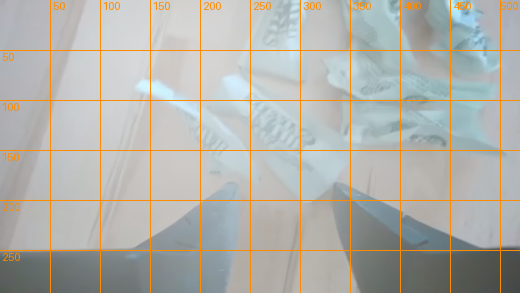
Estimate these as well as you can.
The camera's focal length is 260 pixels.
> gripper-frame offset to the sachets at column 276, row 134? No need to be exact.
0 centimeters left, then 2 centimeters up, then 1 centimeter forward
